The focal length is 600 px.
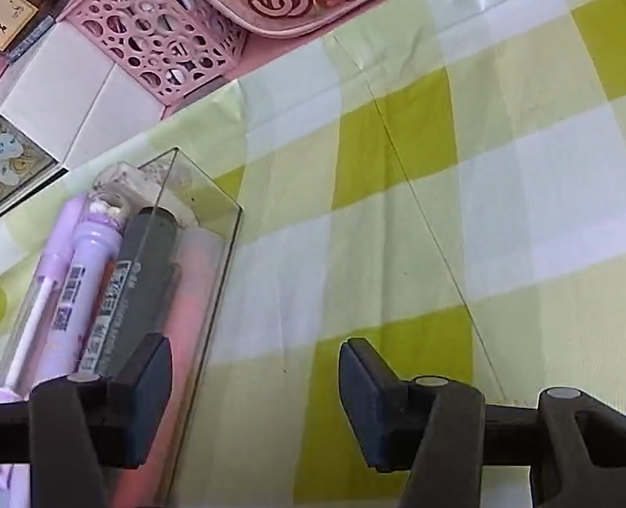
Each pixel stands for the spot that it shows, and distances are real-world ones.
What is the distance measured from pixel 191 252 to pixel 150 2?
181 millimetres

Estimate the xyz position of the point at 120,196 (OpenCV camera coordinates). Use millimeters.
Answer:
(-76, -22, 232)

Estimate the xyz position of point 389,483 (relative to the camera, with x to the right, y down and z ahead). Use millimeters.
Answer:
(21, 59, 150)

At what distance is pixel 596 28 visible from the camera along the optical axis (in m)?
0.188

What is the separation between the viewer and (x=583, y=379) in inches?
5.27

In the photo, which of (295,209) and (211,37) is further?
(211,37)

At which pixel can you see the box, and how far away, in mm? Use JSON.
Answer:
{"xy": [200, 262], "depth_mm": 240}

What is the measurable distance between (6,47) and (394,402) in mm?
376

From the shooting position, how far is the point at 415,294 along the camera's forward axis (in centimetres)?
18.2

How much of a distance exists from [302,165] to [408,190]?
63 millimetres

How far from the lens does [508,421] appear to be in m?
0.089

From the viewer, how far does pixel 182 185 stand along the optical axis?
9.40 inches

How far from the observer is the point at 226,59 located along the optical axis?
356mm

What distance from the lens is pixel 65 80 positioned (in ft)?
1.081

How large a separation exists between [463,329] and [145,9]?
274 mm

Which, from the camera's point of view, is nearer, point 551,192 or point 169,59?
point 551,192

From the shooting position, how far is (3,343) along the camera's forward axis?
1.181 ft

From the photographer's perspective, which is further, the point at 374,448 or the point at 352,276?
the point at 352,276
